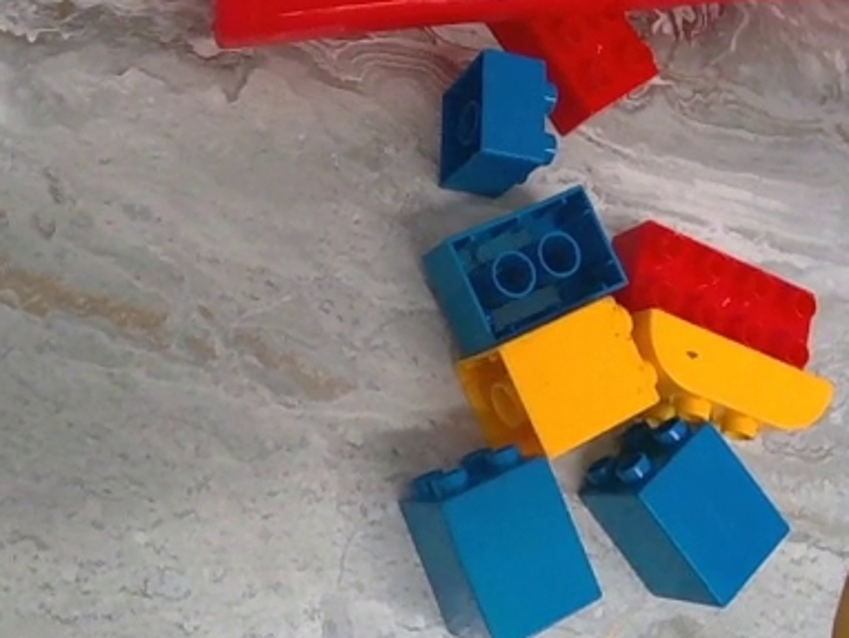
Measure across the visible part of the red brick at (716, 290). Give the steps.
Actual size ≈ 6.4 cm
Endpoints: (621, 258), (812, 323)
Size in the image = √((812 − 621)² + (323 − 258)²) = 202 px
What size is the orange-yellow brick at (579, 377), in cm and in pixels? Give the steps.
Actual size ≈ 4.8 cm
Endpoints: (480, 422), (638, 351)
Size in the image = √((638 − 480)² + (422 − 351)²) = 173 px
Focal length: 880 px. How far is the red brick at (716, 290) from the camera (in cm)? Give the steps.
Distance = focal length × actual size / size in the image = 880 × 6.4 / 202 = 27.9 cm
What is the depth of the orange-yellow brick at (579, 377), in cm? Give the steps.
Distance = focal length × actual size / size in the image = 880 × 4.8 / 173 = 24.4 cm
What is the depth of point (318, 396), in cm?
23.9
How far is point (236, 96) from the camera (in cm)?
25.1
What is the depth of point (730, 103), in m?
0.306
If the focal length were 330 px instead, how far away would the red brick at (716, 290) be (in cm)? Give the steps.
Distance = focal length × actual size / size in the image = 330 × 6.4 / 202 = 10.5 cm
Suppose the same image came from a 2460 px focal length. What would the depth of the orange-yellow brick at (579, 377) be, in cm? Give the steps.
Distance = focal length × actual size / size in the image = 2460 × 4.8 / 173 = 68.3 cm
